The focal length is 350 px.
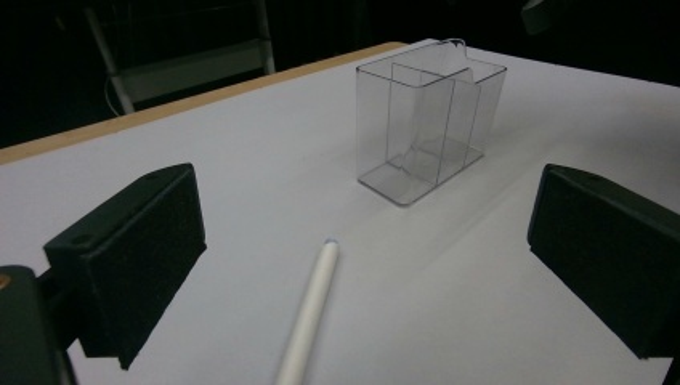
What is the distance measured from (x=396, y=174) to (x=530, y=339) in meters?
0.144

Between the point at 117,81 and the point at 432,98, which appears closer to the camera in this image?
the point at 432,98

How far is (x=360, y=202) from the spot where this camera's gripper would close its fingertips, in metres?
0.186

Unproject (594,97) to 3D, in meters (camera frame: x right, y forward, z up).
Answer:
(0.340, 0.462, 0.128)

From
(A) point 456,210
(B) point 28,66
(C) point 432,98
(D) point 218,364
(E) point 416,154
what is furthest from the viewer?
(B) point 28,66

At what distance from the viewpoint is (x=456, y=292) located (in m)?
0.220

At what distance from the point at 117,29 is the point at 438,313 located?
197.5 cm

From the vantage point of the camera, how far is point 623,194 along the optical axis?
73mm

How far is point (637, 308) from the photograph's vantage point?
0.219 ft

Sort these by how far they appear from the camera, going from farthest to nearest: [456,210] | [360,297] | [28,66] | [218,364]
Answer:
[28,66], [456,210], [360,297], [218,364]

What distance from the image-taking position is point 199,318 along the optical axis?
211mm

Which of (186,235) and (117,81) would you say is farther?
(117,81)

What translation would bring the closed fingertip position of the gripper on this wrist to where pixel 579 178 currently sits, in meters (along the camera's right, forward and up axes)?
(0.046, -0.031, 0.005)

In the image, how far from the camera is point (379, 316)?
209 mm

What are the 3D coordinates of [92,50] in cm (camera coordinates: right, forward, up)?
(-108.2, 150.5, 62.1)

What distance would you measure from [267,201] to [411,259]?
13.4 cm

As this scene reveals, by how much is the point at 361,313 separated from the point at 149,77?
1853 mm

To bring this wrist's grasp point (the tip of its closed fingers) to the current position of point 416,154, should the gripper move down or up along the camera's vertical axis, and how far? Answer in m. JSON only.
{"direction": "up", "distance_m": 0.031}

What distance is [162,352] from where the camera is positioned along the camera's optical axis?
0.194 meters

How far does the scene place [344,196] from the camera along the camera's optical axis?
30.6 cm

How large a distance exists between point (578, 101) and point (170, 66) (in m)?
1.802

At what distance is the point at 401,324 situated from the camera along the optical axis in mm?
204

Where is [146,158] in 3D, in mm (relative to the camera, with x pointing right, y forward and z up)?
(-207, 371, 37)

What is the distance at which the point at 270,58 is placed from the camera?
200.0 centimetres

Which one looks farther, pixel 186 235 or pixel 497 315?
pixel 497 315

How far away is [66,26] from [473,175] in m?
1.799

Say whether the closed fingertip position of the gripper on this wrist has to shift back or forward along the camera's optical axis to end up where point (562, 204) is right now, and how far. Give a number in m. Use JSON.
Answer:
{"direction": "back", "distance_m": 0.029}
